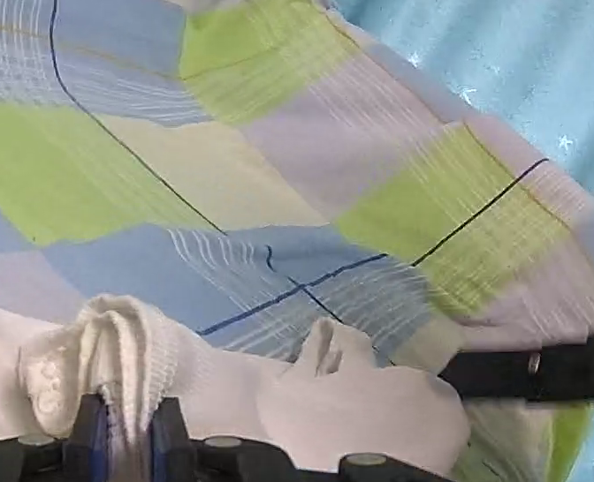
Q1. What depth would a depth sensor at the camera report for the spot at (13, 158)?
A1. approximately 13.8 inches

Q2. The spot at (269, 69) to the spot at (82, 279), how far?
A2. approximately 15.9 inches

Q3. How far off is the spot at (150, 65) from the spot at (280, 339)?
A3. approximately 13.7 inches

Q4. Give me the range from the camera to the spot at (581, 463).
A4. approximately 31.9 inches

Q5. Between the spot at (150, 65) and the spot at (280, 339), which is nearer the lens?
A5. the spot at (280, 339)

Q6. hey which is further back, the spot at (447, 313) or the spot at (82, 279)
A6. the spot at (447, 313)

